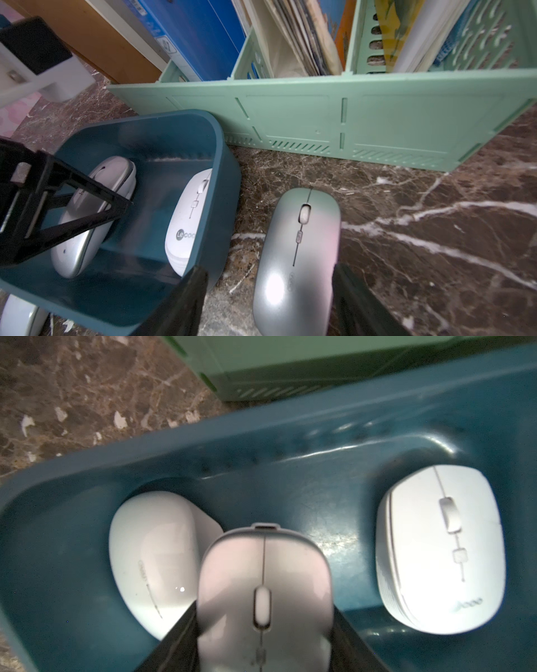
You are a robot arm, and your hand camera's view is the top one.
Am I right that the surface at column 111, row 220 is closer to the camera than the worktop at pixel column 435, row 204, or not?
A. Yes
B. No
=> B
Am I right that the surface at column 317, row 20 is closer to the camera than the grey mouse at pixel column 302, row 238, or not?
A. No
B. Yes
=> B
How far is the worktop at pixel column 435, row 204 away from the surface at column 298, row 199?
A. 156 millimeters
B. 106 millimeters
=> B
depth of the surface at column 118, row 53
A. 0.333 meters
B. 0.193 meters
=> B
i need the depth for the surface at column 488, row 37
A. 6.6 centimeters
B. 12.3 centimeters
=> B
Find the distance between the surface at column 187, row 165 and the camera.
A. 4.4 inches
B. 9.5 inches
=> B
